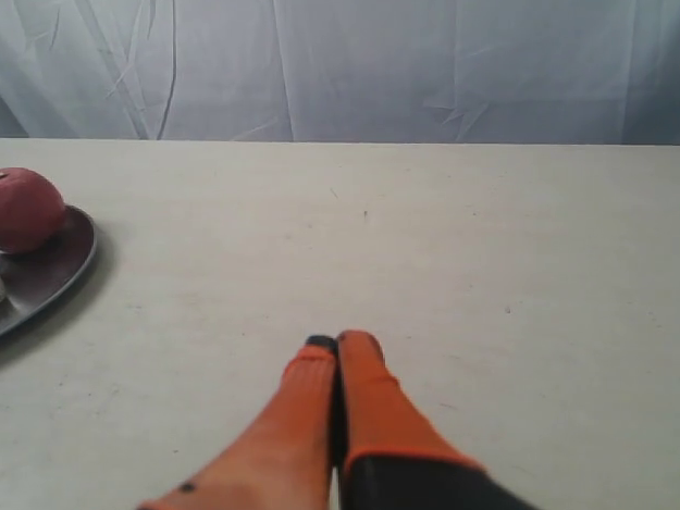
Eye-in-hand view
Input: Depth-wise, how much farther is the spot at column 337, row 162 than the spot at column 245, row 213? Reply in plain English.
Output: by 3.3 inches
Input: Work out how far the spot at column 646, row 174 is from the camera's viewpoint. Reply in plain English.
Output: 21.9 inches from the camera.
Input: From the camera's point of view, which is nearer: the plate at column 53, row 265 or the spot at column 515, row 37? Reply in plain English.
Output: The plate at column 53, row 265 is in front.
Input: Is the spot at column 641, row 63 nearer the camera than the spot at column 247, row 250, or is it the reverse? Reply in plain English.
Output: The spot at column 247, row 250 is nearer the lens.
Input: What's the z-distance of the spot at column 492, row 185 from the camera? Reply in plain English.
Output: Roughly 22.1 inches.
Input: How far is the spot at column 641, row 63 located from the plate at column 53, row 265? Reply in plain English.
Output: Somewhere around 27.8 inches.
